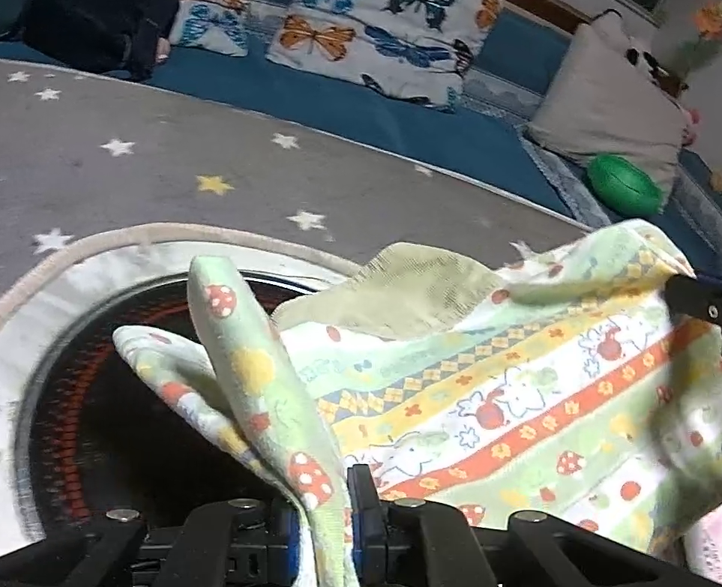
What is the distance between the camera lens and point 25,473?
0.653ft

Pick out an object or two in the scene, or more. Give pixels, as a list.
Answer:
- printed cloth (509,402)

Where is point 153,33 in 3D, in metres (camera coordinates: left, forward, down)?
(0.494, 1.195, -0.649)

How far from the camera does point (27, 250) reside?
11.06 inches

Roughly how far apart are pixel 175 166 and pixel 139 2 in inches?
43.72

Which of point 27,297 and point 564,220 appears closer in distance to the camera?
point 27,297

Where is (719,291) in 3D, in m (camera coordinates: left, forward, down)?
(-0.166, 0.221, -0.005)

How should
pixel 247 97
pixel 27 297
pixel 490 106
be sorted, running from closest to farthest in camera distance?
pixel 27 297 → pixel 247 97 → pixel 490 106

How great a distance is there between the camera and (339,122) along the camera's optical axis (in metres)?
1.324

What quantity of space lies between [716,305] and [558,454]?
3.94 inches

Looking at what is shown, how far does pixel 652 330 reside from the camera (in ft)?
0.817

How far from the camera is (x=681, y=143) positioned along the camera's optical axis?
197.5 centimetres

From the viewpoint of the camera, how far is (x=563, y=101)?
1700 millimetres

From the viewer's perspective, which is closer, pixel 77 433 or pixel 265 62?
pixel 77 433

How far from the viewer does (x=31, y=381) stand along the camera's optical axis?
0.755 ft

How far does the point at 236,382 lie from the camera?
13.7cm

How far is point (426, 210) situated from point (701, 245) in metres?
1.585

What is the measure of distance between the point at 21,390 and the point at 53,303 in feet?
0.192
